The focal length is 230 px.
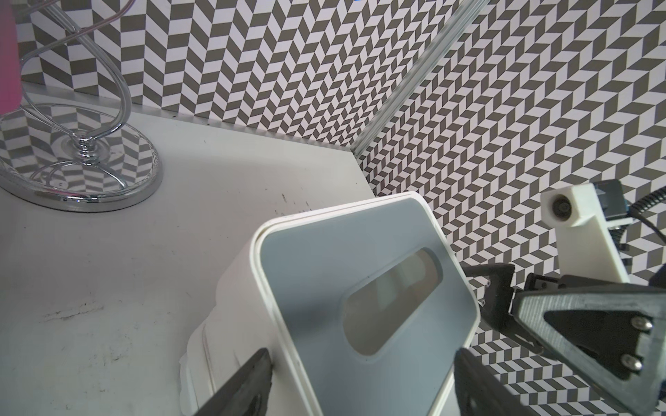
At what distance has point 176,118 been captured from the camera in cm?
44.0

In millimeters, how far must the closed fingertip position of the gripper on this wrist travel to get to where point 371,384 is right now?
43

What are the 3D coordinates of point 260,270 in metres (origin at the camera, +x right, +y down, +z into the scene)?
(-0.040, 0.022, 0.107)

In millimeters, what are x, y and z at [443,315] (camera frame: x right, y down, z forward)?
(74, 70, 183)

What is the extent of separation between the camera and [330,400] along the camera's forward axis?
106 millimetres

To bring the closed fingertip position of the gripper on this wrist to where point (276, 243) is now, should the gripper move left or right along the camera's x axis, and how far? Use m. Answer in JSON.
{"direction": "left", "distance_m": 0.036}

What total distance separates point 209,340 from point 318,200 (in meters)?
0.418

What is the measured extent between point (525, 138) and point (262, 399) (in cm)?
63.6

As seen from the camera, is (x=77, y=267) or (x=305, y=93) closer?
(x=77, y=267)

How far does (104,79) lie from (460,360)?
0.550 m

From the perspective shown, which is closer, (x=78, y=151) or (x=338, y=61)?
(x=78, y=151)

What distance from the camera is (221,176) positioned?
0.425 metres

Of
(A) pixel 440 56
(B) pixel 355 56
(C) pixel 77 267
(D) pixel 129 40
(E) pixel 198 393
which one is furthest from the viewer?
(A) pixel 440 56

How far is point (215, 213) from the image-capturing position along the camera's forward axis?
1.276ft

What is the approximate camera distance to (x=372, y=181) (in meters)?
0.782

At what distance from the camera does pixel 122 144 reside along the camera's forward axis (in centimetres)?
32.3

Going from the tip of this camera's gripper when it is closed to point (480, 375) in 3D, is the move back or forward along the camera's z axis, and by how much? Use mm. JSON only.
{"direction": "back", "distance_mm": 21}

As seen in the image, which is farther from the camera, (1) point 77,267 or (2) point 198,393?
(1) point 77,267

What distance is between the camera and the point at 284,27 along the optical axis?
407 mm

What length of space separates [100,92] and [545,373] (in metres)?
0.952

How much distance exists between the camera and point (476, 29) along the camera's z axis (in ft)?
1.784

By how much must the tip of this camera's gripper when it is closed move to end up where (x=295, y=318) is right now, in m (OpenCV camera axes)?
(-0.025, -0.007, 0.014)

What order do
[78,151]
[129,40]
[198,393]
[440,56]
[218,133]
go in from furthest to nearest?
1. [440,56]
2. [218,133]
3. [129,40]
4. [78,151]
5. [198,393]

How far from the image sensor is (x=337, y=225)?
0.144 meters

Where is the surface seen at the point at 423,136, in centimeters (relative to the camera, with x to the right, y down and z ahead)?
(21.2, -22.0, 65.5)

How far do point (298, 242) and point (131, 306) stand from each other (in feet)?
0.895

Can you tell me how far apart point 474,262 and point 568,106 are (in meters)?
0.361
